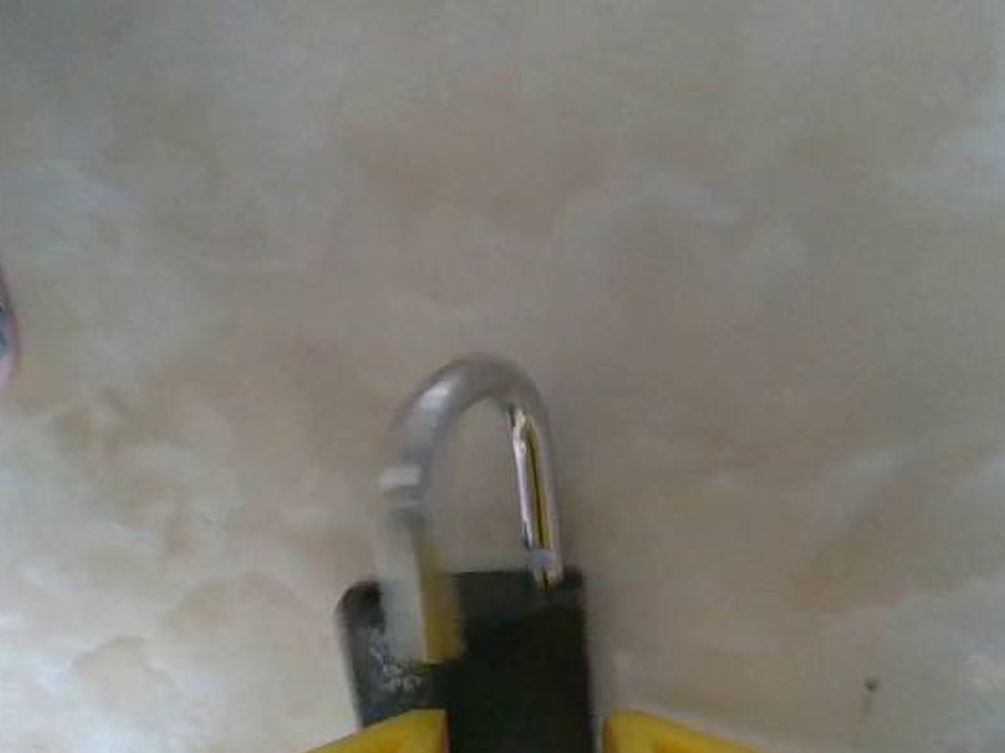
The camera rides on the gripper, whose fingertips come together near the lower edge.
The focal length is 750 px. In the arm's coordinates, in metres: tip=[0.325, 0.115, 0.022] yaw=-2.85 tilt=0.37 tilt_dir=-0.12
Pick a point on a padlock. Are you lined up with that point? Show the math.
Padlock: pixel (512, 668)
Spot straight below the gripper: (530, 740)
Gap right in the image ~ -0.002 m
Gap up in the image ~ 0.010 m
Image right, in the arm's axes = (cos(yaw), sin(yaw)) = (cos(-2.85), sin(-2.85)) = (-0.958, -0.287)
Image up, in the arm's axes = (-sin(yaw), cos(yaw)) = (0.287, -0.958)
Move = gap right * image right + gap up * image up = -0.002 * (-0.958, -0.287) + 0.010 * (0.287, -0.958) = (0.005, -0.009) m
Goal = tip + move = (0.325, 0.115) + (0.005, -0.009) = (0.330, 0.106) m
Distance to move = sqrt(0.005**2 + (-0.009)**2) = 0.010 m
Lined up (within 0.02 m)? 0.010 < 0.02, so yes
